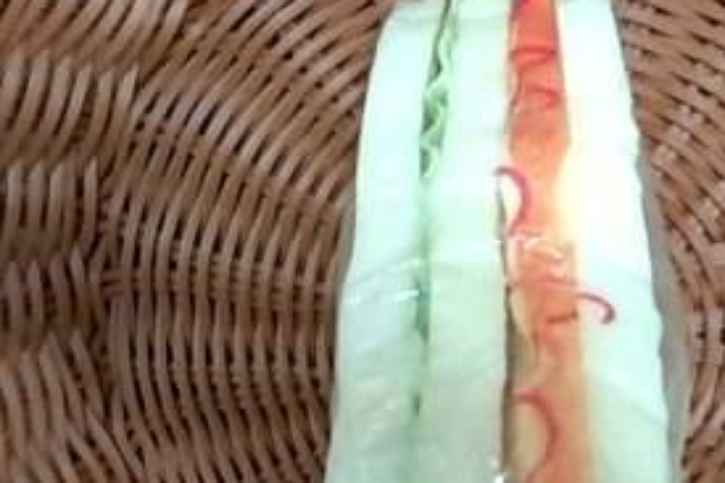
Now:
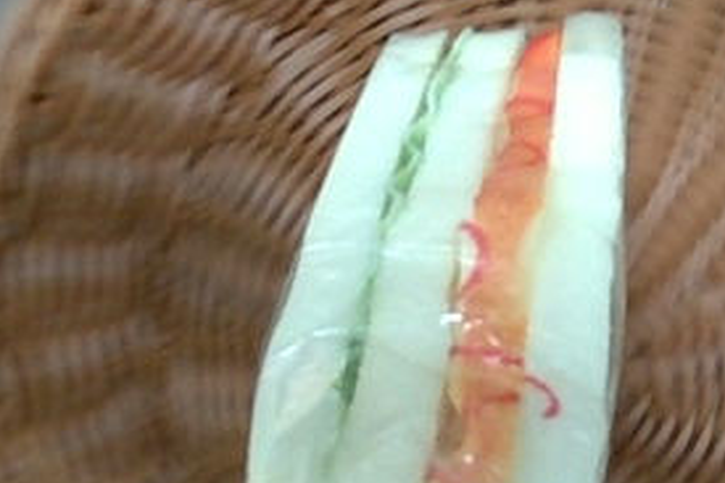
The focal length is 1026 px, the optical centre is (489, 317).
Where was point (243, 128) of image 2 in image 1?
[208, 41]
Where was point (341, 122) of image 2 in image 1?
[322, 44]
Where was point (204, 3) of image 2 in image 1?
out of view
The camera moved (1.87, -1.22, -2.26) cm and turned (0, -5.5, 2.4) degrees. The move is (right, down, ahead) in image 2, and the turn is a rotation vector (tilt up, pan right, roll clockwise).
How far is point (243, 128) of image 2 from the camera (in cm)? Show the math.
Same point in image 1: (208, 41)
Lens distortion: small
With the camera's turn undone = (208, 41) rotated by (0, 5.5, -2.4) degrees = (300, 57)
Parallax in y = 57 - 128 = -71 px
Pixels from centre = 57 - 317 = -260 px
Depth = (focal length * move down - pixels from centre * move ahead) / parallax = (1026 * (-1.22) - (-260) * (-2.26)) / (-71) = (-1251.72 - 587.6) / (-71) = -1839.32 / (-71) = 25.9 cm
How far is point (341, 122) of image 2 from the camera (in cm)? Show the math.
Same point in image 1: (322, 44)
Lens distortion: small
With the camera's turn undone = (322, 44) rotated by (0, 5.5, -2.4) degrees = (411, 52)
Parallax in x = 411 - 341 = 70 px
Pixels from centre = 411 - 489 = -78 px
Depth = (focal length * move right - pixels from centre * move ahead) / parallax = (1026 * 1.87 - (-78) * (-2.26)) / 70 = (1918.62 - 176.28) / 70 = 1742.34 / 70 = 24.9 cm
